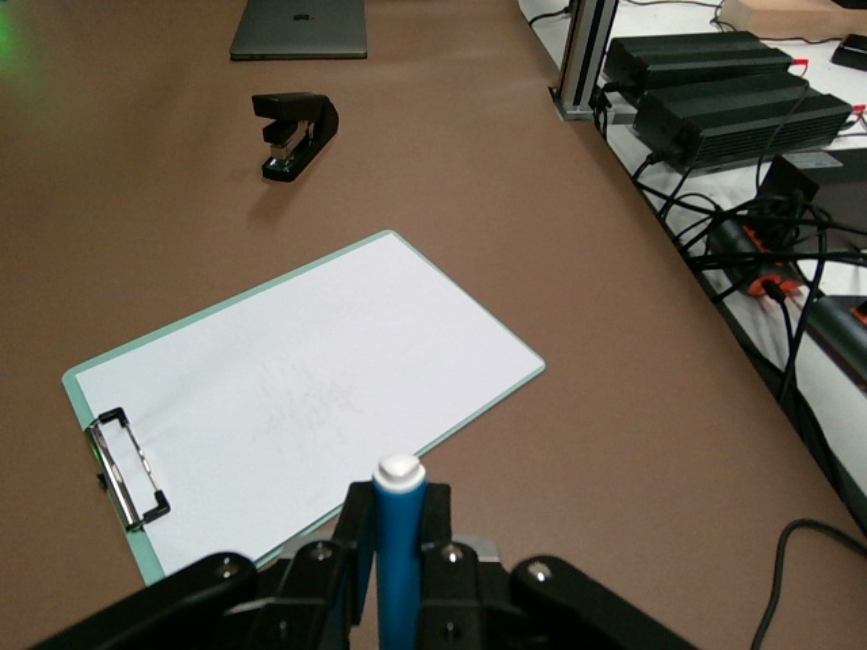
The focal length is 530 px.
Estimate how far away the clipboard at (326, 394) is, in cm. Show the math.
Physical size ≈ 30.0 cm
Edge pixels: (124, 483), (496, 320)
Size in the image = sqrt((496 - 124)^2 + (483 - 320)^2) = 406 px
Distance = focal length * physical size / size in the image = 530 * 30.0 / 406 = 39.2 cm
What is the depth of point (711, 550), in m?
0.331
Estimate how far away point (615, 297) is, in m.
0.487
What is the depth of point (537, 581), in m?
0.106
